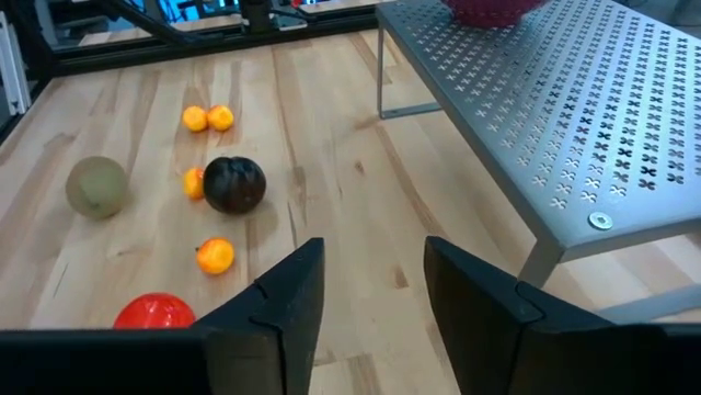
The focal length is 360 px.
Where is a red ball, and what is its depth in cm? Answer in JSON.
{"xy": [157, 312], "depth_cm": 24.7}
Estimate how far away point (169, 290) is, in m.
0.307
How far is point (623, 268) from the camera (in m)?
0.297
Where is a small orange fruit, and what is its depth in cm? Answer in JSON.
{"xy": [215, 252], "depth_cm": 30.3}
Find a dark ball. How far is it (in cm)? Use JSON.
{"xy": [234, 177], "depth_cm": 32.9}
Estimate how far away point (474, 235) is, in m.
0.329
